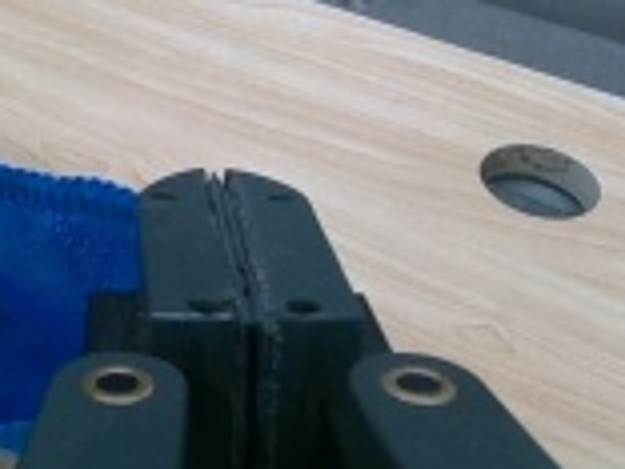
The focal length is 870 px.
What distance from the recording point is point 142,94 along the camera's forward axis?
423 millimetres

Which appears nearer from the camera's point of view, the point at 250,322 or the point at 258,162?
the point at 250,322

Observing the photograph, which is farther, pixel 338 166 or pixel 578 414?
pixel 338 166

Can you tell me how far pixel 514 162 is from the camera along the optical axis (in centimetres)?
41.5

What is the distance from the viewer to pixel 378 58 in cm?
46.6

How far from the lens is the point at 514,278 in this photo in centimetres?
36.1

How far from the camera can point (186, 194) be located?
107mm

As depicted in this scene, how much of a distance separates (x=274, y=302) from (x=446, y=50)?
0.42 metres

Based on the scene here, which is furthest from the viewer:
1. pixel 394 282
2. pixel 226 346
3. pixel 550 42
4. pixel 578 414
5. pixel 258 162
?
pixel 550 42

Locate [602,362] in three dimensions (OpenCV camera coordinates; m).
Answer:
(0.099, 0.045, 0.336)

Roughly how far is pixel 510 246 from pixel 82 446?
0.33 metres

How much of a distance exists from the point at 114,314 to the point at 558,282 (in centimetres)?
29.3

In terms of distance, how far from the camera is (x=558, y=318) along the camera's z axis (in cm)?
34.8

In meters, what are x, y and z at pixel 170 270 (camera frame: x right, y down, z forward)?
(-0.014, 0.004, 0.085)

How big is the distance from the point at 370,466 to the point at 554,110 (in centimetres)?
40.2

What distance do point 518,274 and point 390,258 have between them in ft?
0.16

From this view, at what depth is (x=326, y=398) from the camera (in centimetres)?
8.1

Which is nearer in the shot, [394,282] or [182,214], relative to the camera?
[182,214]

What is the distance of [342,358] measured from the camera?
80 mm

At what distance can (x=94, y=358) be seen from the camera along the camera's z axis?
0.236 ft

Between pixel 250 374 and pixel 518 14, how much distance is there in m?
1.70

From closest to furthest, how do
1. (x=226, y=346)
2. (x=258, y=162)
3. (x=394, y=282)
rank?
(x=226, y=346) < (x=394, y=282) < (x=258, y=162)

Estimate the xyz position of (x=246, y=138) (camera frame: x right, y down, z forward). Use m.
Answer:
(-0.032, -0.045, 0.407)
